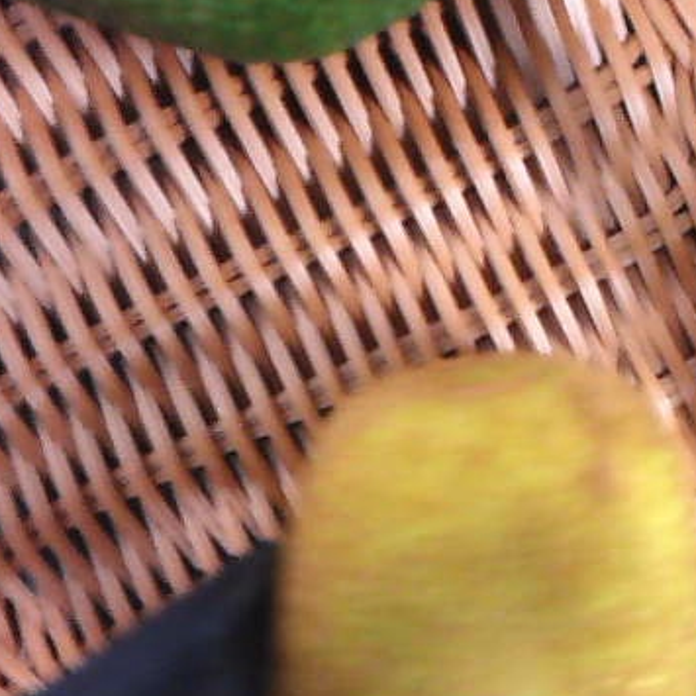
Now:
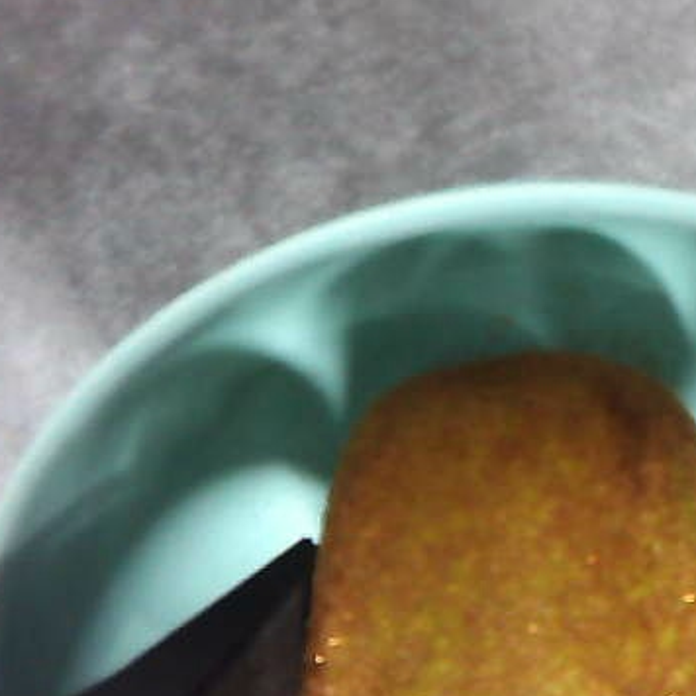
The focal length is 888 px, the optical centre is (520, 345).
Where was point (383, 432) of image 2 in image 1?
moved
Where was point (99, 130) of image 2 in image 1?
out of view
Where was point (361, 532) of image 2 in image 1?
moved
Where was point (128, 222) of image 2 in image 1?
out of view
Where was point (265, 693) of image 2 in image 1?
on the gripper
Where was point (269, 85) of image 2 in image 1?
out of view
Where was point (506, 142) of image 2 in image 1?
out of view
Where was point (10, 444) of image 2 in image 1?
out of view
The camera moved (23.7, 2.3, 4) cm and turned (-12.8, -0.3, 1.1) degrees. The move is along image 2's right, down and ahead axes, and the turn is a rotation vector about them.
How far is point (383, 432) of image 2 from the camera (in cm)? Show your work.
Same point in image 1: it moved, so can't triangulate
Depth by eye ≈ 10.1 cm
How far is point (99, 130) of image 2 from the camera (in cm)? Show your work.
Same point in image 1: out of view, so can't triangulate
Depth by eye ≈ 13.1 cm
